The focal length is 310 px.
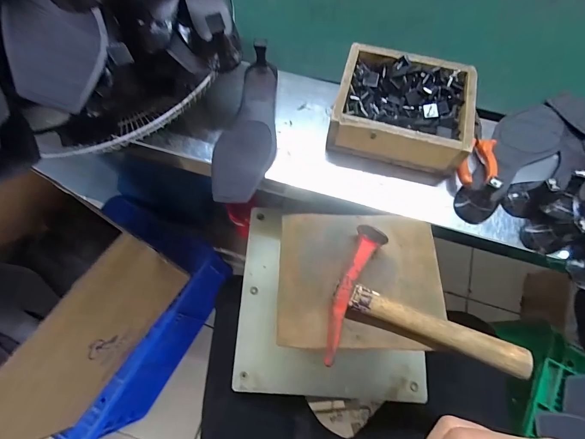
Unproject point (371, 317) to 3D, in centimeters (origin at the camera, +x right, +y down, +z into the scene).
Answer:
(8.2, 10.2, 31.9)

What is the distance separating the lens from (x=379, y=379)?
1.480 feet

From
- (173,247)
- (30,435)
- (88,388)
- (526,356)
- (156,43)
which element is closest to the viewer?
(526,356)

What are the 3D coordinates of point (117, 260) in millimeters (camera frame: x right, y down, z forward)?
(-318, 75, 555)

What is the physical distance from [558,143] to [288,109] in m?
0.40

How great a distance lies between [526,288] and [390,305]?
3.555 ft

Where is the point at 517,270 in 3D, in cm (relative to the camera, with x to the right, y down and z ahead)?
(82.4, 18.6, 111.8)

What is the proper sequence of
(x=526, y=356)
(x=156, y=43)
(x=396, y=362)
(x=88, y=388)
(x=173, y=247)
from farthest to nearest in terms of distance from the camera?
(x=173, y=247)
(x=88, y=388)
(x=396, y=362)
(x=156, y=43)
(x=526, y=356)

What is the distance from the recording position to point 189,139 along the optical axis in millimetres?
452

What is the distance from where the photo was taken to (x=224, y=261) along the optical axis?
1.01m

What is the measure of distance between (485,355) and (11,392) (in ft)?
2.25

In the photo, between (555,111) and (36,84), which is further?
(555,111)

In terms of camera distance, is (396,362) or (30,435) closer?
(396,362)

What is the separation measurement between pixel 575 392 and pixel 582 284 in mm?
281

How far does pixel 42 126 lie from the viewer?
1.207 ft

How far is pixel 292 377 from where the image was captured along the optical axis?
44.6cm

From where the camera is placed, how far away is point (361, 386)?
1.476ft

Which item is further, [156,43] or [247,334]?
[247,334]

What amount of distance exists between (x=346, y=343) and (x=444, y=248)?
39.56 inches

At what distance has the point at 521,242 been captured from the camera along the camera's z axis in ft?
1.30

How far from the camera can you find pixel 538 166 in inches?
17.74

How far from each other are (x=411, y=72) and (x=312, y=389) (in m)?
0.48

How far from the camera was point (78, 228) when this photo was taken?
638 millimetres
